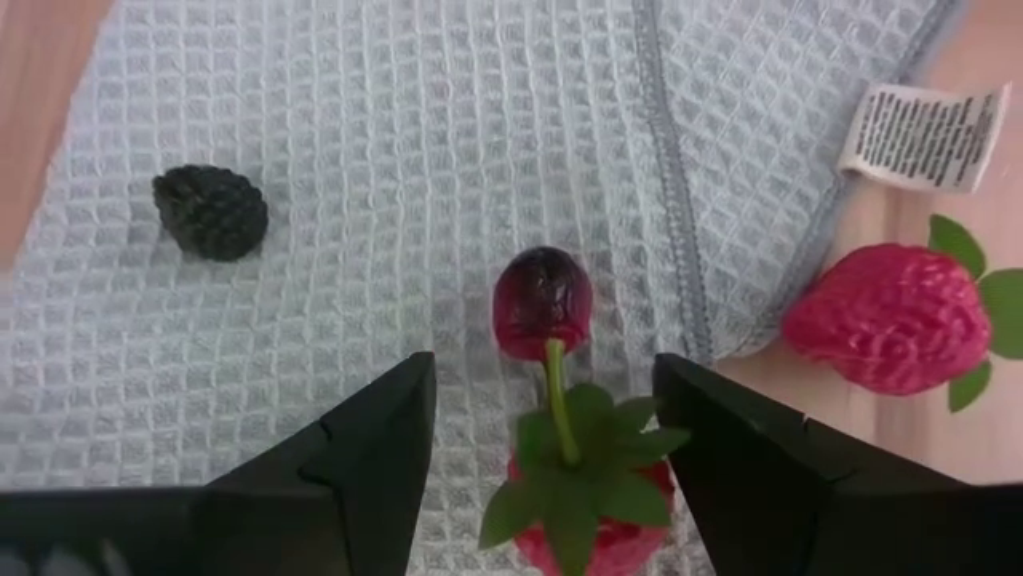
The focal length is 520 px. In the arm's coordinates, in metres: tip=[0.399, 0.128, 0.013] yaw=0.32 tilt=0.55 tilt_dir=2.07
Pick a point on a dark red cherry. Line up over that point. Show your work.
Dark red cherry: at (544, 300)
Spot straight below the gripper: (559, 375)
Offset right in the picture ≈ -0.003 m
Offset up in the picture ≈ 0.014 m
Picture right, in the arm's axes = (cos(yaw), sin(yaw)) = (cos(0.32), sin(0.32)) = (0.949, 0.315)
Picture up, in the arm's axes = (-sin(yaw), cos(yaw)) = (-0.315, 0.949)
Move = offset right × picture right + offset up × picture up = -0.003 × (0.949, 0.315) + 0.014 × (-0.315, 0.949) = (-0.007, 0.012) m
Goal = tip + move = (0.399, 0.128) + (-0.007, 0.012) = (0.392, 0.140) m
Distance to move = √((-0.007)² + 0.012²) = 0.014 m
Lined up before the move (within 0.02 m)? 0.014 < 0.02, so yes
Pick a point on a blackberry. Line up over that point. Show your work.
Blackberry: at (210, 212)
Spot straight below the gripper: (559, 375)
Offset right in the picture ≈ -0.079 m
Offset up in the picture ≈ 0.036 m
Picture right, in the arm's axes = (cos(yaw), sin(yaw)) = (cos(0.32), sin(0.32)) = (0.949, 0.315)
Picture up, in the arm's axes = (-sin(yaw), cos(yaw)) = (-0.315, 0.949)
Move = offset right × picture right + offset up × picture up = -0.079 × (0.949, 0.315) + 0.036 × (-0.315, 0.949) = (-0.086, 0.009) m
Goal = tip + move = (0.399, 0.128) + (-0.086, 0.009) = (0.313, 0.137) m
Distance to move = √((-0.086)² + 0.009²) = 0.086 m
Lined up before the move (within 0.02 m)? 0.086 ≥ 0.02, so no
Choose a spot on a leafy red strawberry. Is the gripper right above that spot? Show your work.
Leafy red strawberry: at (569, 520)
Spot straight below the gripper: (559, 375)
Offset right in the picture ≈ 0.001 m
Offset up in the picture ≈ -0.025 m
Picture right, in the arm's axes = (cos(yaw), sin(yaw)) = (cos(0.32), sin(0.32)) = (0.949, 0.315)
Picture up, in the arm's axes = (-sin(yaw), cos(yaw)) = (-0.315, 0.949)
Move = offset right × picture right + offset up × picture up = 0.001 × (0.949, 0.315) + (-0.025) × (-0.315, 0.949) = (0.009, -0.023) m
Goal = tip + move = (0.399, 0.128) + (0.009, -0.023) = (0.408, 0.105) m
Distance to move = √(0.009² + (-0.023)²) = 0.025 m
Lined up (within 0.02 m)? 0.025 ≥ 0.02, so no
